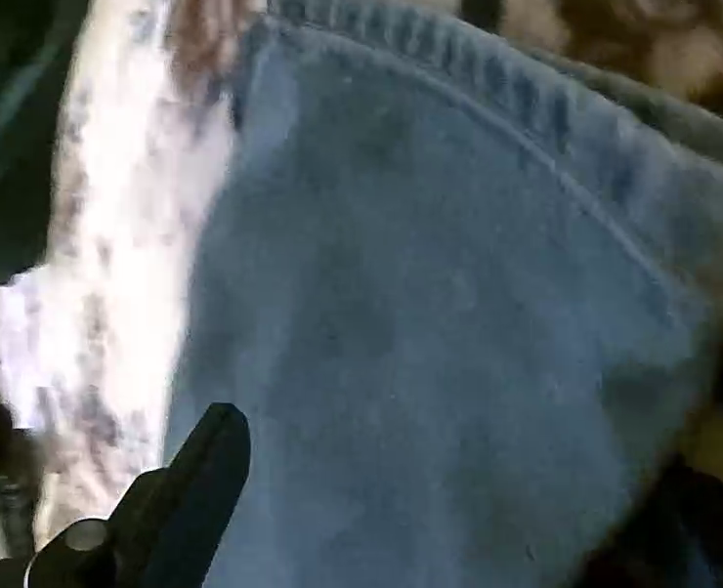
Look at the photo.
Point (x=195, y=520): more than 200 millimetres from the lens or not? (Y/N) N
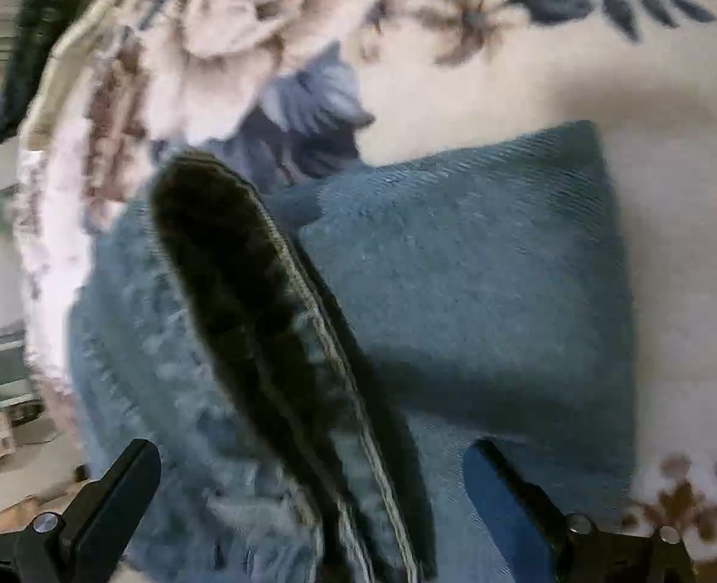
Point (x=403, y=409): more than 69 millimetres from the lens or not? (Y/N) Y
